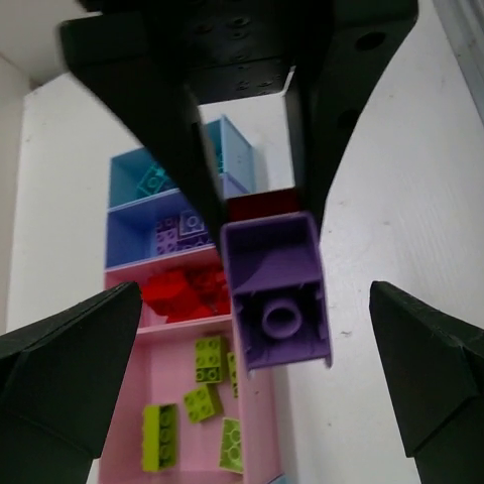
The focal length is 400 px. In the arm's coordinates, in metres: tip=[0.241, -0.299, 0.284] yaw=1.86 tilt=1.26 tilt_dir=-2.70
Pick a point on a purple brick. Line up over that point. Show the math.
Purple brick: at (279, 304)
Going straight down, the gripper lands at: (251, 290)
Gap right in the picture: about 0.015 m
Gap up in the picture: about -0.008 m
Picture right, in the arm's axes = (cos(yaw), sin(yaw)) = (cos(1.86), sin(1.86)) = (-0.285, 0.958)
Picture up, in the arm's axes = (-sin(yaw), cos(yaw)) = (-0.958, -0.285)
Move = gap right * picture right + gap up * picture up = 0.015 * (-0.285, 0.958) + (-0.008) * (-0.958, -0.285) = (0.003, 0.017) m
Goal = tip + move = (0.241, -0.299) + (0.003, 0.017) = (0.244, -0.282) m
Distance to move = sqrt(0.003^2 + 0.017^2) = 0.017 m
Lined up to begin with (within 0.02 m)? 0.017 < 0.02, so yes
